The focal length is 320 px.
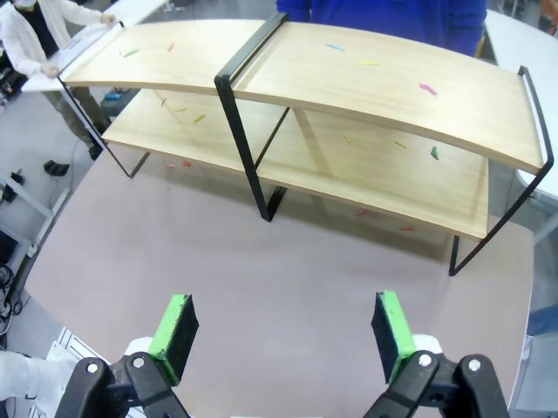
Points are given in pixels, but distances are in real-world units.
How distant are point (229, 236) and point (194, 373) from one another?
0.289 metres

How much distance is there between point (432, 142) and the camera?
1.689 ft

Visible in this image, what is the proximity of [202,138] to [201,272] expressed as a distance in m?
0.268

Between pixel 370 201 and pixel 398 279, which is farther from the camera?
pixel 398 279

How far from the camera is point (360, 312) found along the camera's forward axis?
54.8cm

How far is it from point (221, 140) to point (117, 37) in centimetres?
34.3

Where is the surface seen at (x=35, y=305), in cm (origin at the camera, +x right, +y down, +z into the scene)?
(-160.6, 59.5, 156.8)

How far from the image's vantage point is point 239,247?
64.4cm

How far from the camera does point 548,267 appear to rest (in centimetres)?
120.1

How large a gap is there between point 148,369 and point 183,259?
1.935 ft

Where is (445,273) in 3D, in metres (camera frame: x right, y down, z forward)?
(0.327, 0.115, 0.555)

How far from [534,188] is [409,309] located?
0.330 m

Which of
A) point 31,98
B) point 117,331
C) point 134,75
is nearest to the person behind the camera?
point 134,75

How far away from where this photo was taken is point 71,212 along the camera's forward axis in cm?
75.6

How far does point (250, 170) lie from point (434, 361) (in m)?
0.454

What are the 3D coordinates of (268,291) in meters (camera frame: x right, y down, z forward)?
(-0.022, 0.146, 0.591)

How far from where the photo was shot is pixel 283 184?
20.24 inches

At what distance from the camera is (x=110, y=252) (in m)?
0.680

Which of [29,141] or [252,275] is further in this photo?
[29,141]

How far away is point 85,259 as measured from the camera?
680 millimetres

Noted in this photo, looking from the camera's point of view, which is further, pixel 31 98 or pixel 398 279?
pixel 31 98

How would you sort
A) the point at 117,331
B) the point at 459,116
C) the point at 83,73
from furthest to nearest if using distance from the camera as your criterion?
the point at 117,331 > the point at 83,73 > the point at 459,116

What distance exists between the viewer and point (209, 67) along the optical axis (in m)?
0.407
